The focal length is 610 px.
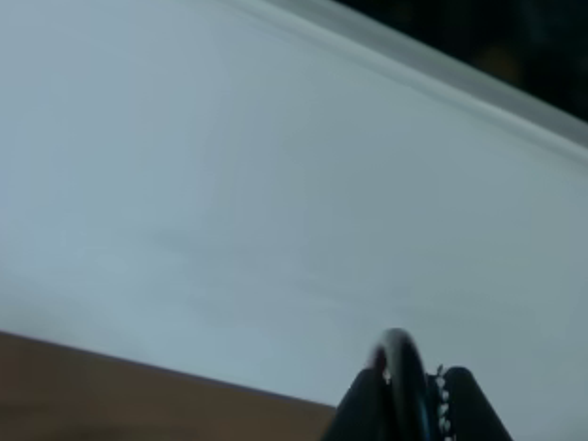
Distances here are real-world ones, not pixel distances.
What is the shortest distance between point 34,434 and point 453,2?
58.0 cm

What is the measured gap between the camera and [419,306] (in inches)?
23.55

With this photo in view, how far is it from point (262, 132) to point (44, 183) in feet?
0.574

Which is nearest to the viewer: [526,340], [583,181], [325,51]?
[325,51]

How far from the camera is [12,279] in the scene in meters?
0.573

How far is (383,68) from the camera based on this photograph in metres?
0.467

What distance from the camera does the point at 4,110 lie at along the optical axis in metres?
0.490

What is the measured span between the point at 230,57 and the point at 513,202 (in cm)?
27.4

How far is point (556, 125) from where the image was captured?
1.650 feet

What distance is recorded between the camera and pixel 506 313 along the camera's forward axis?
0.606 meters

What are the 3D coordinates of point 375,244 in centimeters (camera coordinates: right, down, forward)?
(7.5, 2.1, 55.5)

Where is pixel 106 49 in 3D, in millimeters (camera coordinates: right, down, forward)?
(-131, -122, 463)

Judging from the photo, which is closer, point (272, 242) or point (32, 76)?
point (32, 76)

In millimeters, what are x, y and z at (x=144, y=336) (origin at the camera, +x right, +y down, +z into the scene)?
(-135, 107, 612)

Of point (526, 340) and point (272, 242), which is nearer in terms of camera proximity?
point (272, 242)

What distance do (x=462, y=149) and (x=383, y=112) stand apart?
0.078 meters

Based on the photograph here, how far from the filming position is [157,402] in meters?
0.600

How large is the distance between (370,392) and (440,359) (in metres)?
0.588

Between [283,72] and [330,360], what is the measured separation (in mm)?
308

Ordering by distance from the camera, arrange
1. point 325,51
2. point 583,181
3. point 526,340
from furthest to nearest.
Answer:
point 526,340
point 583,181
point 325,51

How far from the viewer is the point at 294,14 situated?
449mm

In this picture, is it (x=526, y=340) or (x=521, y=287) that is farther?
(x=526, y=340)

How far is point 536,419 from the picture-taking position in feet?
2.296
